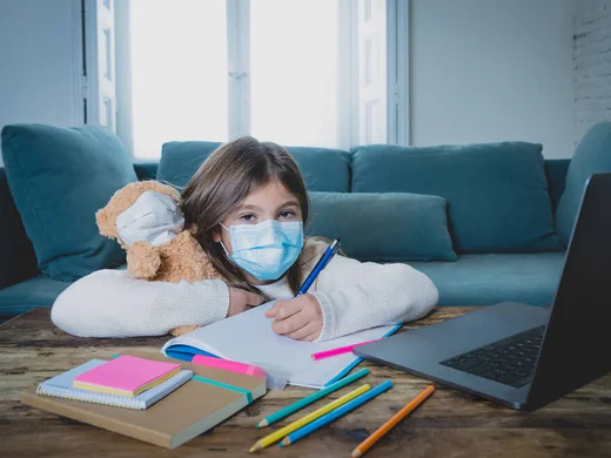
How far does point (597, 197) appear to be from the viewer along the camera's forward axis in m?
0.46

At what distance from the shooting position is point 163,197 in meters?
1.03

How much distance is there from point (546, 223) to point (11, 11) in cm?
310

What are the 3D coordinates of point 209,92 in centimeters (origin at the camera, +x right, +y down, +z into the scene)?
(-59, -84, 370)

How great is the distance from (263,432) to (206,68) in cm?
343

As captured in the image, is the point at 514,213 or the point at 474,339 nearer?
the point at 474,339

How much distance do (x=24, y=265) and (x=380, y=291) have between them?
1518 millimetres

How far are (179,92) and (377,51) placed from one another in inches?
48.5

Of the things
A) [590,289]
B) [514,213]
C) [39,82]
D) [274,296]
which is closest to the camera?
[590,289]

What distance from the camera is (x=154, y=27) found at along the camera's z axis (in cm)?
365

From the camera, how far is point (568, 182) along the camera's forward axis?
2.37 metres

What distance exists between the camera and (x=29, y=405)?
57cm

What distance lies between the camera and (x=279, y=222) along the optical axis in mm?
1107

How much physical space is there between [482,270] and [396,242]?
1.01ft

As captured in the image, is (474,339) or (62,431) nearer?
(62,431)

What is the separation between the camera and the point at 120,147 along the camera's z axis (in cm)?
234

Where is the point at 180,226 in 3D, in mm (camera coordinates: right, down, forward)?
(-217, -5, 1049)

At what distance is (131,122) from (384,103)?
1.54 metres

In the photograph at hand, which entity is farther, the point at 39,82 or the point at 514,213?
the point at 39,82

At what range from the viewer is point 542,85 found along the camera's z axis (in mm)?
3826

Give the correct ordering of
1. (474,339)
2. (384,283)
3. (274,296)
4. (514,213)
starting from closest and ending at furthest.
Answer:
(474,339)
(384,283)
(274,296)
(514,213)

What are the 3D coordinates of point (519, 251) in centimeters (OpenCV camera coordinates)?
(83, 9, 234)

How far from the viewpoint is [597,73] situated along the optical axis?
144 inches
